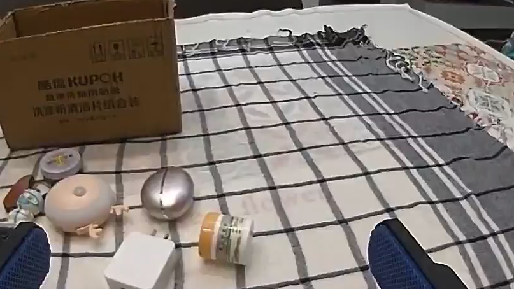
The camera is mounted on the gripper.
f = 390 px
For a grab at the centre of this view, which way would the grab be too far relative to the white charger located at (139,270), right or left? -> right
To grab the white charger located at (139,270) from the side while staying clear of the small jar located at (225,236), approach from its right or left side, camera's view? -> left
